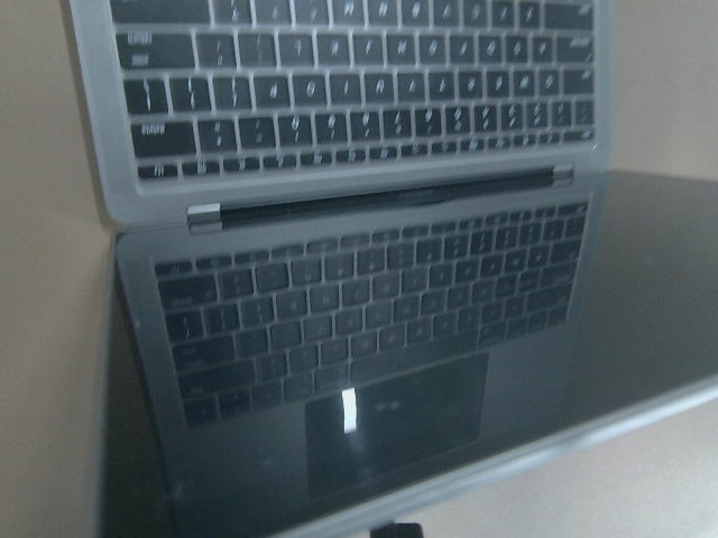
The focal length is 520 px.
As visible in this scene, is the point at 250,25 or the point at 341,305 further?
the point at 250,25

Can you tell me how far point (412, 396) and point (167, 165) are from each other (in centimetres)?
16.6

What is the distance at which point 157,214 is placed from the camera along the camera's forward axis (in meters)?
0.240

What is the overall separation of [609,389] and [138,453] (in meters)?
0.117

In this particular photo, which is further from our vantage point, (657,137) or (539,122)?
(657,137)

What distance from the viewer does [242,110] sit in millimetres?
247

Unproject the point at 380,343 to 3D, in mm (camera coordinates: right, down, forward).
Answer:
(6, 21, 156)

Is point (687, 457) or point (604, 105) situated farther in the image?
point (687, 457)

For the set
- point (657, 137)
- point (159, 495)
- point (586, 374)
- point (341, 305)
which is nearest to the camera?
point (159, 495)

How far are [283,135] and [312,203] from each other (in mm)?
37

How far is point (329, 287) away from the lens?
18.8 cm

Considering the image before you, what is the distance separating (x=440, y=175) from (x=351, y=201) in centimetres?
5.5

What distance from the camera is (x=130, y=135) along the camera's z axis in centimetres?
23.1

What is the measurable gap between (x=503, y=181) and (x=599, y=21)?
0.120 meters

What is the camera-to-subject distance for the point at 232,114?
0.246 metres

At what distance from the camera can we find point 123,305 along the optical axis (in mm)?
178

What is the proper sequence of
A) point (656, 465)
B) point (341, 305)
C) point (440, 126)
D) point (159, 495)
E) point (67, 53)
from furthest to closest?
1. point (656, 465)
2. point (440, 126)
3. point (67, 53)
4. point (341, 305)
5. point (159, 495)

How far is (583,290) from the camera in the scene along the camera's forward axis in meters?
0.184

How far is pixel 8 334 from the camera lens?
0.757 feet

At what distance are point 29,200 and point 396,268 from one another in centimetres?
16.3

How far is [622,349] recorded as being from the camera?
15.2cm

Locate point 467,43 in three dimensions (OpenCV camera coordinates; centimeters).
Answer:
(5.9, -12.6, 28.8)

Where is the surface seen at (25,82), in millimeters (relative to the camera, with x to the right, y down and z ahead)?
(-141, -80, 219)
